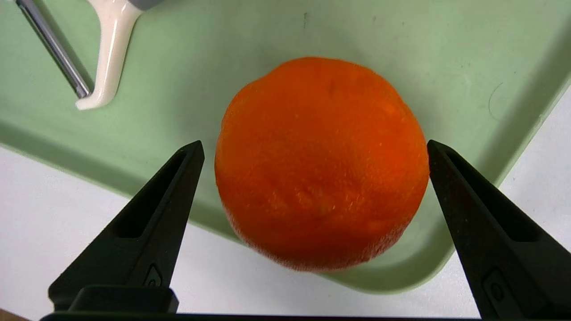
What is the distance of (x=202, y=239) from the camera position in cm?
17.0

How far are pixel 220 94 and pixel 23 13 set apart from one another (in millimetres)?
103

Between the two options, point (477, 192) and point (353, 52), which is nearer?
point (477, 192)

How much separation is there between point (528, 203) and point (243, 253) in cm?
15.2

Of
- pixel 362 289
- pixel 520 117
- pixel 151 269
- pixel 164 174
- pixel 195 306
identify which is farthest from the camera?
pixel 195 306

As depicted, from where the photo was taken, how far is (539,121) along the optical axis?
12.9 cm

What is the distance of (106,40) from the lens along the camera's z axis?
0.453 feet

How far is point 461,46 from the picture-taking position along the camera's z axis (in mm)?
128

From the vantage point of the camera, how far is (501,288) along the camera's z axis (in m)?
0.078

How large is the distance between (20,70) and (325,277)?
19.7 cm

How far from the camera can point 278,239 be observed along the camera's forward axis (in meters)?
0.091

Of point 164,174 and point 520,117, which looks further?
point 520,117

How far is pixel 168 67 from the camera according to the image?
0.475ft

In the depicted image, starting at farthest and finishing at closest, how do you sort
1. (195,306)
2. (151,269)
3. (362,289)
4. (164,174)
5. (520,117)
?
(195,306) → (362,289) → (520,117) → (164,174) → (151,269)

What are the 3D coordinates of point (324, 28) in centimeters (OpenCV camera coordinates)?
(1.7, -6.2, 13.2)

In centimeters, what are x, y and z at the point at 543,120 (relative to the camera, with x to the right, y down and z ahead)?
(11.4, -2.0, 12.9)

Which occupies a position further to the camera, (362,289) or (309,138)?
(362,289)

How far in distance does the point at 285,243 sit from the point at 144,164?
0.353 ft

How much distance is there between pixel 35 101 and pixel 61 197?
5.6 cm

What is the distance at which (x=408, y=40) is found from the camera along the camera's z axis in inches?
5.11

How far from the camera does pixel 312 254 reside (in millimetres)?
92

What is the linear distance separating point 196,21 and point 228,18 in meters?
0.015

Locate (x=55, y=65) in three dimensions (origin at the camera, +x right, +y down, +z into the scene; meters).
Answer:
(-0.121, -0.051, 0.149)
